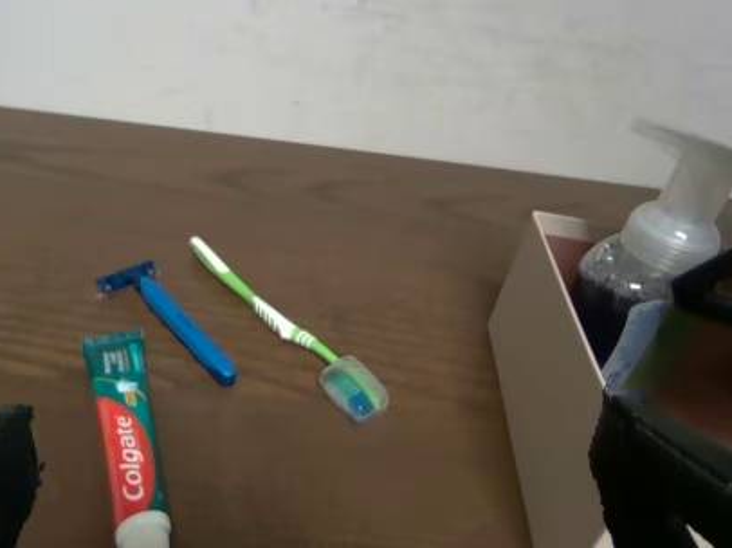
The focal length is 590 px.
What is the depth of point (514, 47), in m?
0.575
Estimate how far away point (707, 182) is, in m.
0.277
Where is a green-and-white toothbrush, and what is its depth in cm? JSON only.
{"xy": [348, 383], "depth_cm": 32.0}
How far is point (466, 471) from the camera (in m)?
0.298
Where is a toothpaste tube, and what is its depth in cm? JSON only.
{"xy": [112, 352], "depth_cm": 31.9}
